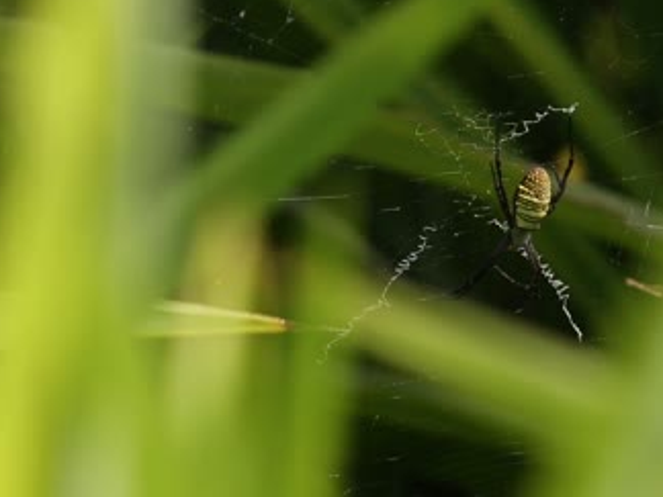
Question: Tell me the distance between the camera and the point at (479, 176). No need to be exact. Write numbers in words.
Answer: forty-six centimetres

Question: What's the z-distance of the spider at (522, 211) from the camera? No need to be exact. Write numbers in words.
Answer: forty-five centimetres

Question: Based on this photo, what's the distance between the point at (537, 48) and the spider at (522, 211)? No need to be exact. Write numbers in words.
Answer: four centimetres

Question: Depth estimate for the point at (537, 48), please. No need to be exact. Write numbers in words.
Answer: forty-five centimetres

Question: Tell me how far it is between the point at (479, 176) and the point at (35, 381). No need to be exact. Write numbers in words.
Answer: twenty-four centimetres

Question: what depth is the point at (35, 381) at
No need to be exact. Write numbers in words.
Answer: twenty-three centimetres

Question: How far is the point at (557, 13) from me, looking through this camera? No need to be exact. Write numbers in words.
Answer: forty-seven centimetres

